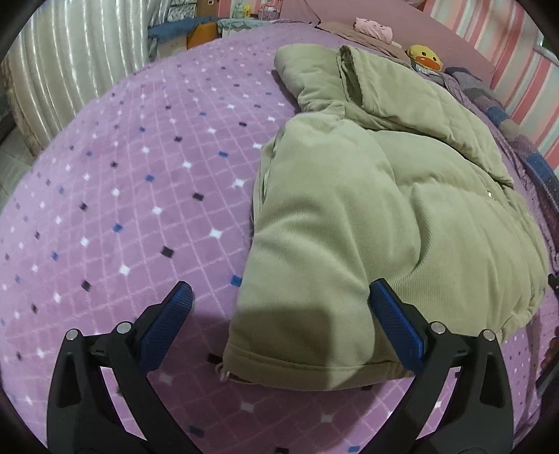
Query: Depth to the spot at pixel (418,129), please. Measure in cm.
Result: 20.6 centimeters.
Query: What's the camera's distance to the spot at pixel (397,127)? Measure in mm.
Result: 206 millimeters.
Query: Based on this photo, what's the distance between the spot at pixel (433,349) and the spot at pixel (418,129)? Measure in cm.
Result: 25.1 centimeters.
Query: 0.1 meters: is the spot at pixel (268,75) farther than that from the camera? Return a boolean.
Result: True
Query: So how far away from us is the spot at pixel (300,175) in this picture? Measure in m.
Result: 0.120 meters.
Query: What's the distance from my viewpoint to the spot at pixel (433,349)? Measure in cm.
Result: 5.1 centimeters.
